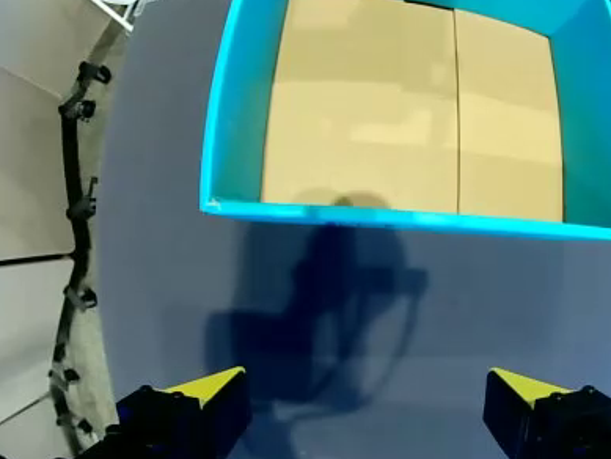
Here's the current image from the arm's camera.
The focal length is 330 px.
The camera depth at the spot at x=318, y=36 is 35cm.
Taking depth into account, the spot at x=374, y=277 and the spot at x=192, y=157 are 25cm apart.
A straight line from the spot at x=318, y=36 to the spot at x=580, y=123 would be 33cm long.
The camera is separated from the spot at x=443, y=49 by 33cm.
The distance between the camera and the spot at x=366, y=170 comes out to 34cm.
